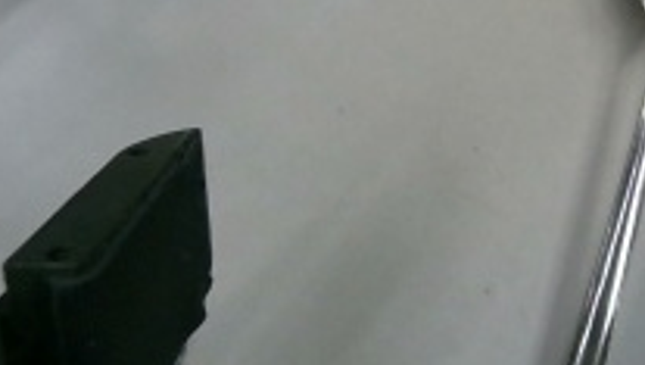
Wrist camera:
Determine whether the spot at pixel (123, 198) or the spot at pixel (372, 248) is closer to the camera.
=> The spot at pixel (123, 198) is closer.
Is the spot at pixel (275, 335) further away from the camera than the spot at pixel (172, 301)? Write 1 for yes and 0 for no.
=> 1
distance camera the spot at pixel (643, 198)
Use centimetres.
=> 16.5 centimetres from the camera.
